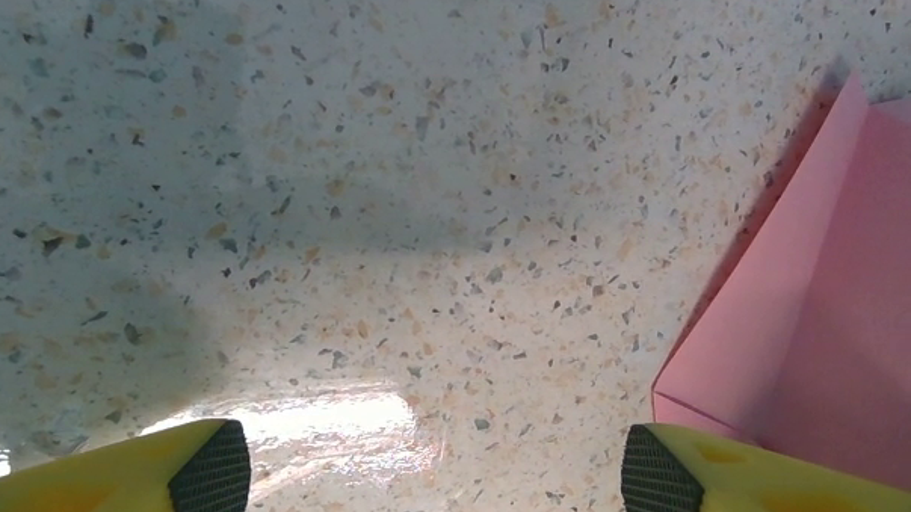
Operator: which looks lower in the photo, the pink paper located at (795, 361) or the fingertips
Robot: the fingertips
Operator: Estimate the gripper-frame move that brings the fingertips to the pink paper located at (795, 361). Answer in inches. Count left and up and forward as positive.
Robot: [-4.2, -1.6, 2.8]
